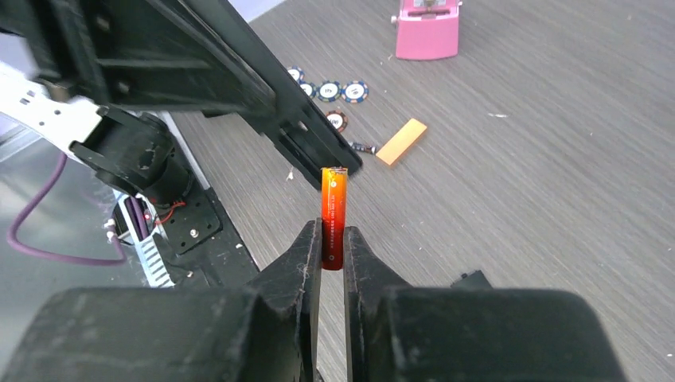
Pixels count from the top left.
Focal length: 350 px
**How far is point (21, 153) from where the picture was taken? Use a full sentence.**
Seen from the camera, point (21, 153) lies at a depth of 22.7in.

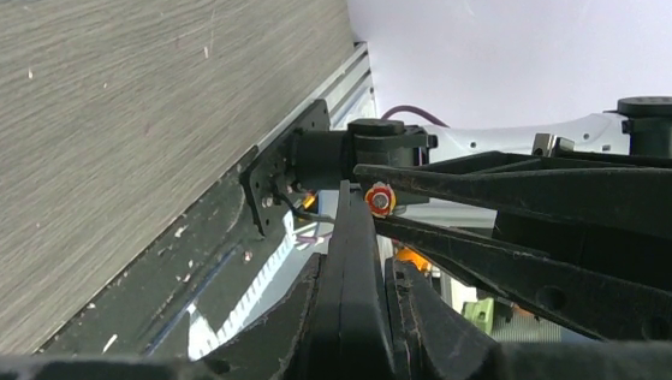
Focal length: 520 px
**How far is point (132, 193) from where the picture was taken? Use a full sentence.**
Seen from the camera, point (132, 193) lies at a depth of 13.7in.

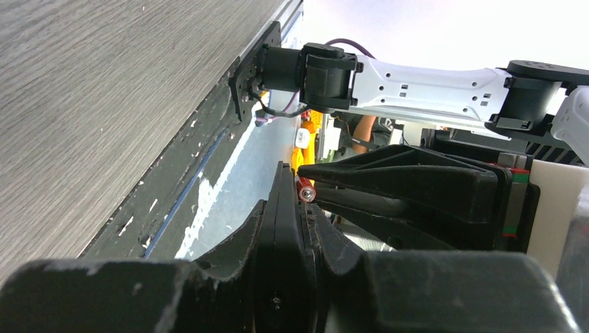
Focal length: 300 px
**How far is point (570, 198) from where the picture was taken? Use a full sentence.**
Seen from the camera, point (570, 198) lies at a depth of 4.3in.

